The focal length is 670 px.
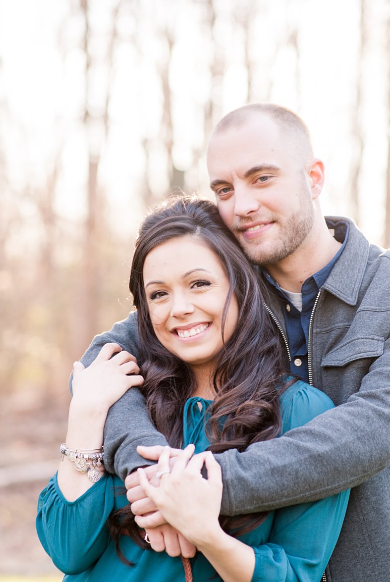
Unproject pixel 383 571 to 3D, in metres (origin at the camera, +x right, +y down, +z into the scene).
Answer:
(0.71, 1.06, 2.50)

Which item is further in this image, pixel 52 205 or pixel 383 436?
pixel 52 205

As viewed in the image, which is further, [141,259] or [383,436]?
[141,259]

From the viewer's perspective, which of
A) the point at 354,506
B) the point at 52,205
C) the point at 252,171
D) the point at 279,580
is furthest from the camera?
the point at 52,205

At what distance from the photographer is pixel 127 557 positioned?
2.34 meters

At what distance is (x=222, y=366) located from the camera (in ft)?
8.60

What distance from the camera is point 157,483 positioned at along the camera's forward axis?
2.19m

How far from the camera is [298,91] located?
18453 millimetres

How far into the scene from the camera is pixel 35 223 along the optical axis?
23302 mm

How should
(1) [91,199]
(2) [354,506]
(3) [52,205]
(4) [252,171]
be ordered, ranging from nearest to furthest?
(2) [354,506]
(4) [252,171]
(1) [91,199]
(3) [52,205]

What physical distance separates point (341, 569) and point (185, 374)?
3.17ft

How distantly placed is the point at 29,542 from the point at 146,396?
9931 millimetres

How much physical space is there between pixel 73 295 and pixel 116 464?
2140 centimetres

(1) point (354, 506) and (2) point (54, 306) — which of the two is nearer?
(1) point (354, 506)

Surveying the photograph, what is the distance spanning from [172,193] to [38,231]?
68.8 feet

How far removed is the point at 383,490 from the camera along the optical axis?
251 cm

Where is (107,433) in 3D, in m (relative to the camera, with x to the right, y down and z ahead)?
(-0.32, 0.52, 2.46)

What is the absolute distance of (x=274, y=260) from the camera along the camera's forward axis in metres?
2.96

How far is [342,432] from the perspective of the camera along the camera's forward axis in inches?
85.8

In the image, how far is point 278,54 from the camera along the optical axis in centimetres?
1847

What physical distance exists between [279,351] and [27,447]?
1598cm

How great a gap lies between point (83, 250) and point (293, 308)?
53.9ft

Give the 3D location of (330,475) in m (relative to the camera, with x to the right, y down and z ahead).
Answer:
(0.44, 0.59, 2.15)
